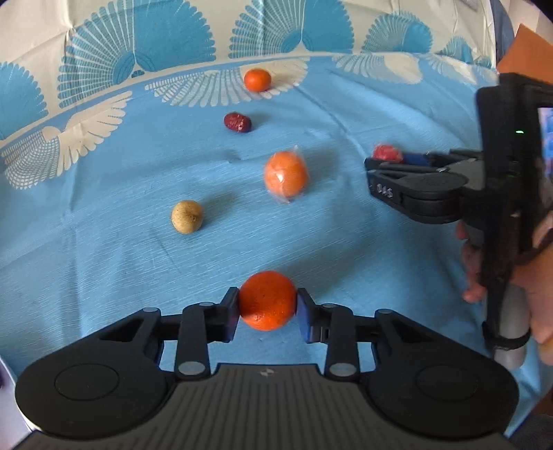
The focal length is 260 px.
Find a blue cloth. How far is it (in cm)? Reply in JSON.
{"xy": [91, 247], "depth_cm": 19.1}
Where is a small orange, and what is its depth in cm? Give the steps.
Position in the image: (268, 294)
Endpoints: (267, 270), (267, 330)
Apparent span = 330 - 270 = 60 px
Actual span ≈ 3.4 cm
Distance from the camera = focal length × actual span / apparent span = 260 × 3.4 / 60 = 14.7 cm
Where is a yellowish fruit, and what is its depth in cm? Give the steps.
Position in the image: (187, 216)
Endpoints: (187, 200), (187, 233)
Apparent span = 233 - 200 = 33 px
Actual span ≈ 2.6 cm
Distance from the camera = focal length × actual span / apparent span = 260 × 2.6 / 33 = 20.5 cm
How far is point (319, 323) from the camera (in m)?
0.10
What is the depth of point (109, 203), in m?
0.22
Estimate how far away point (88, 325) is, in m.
0.15
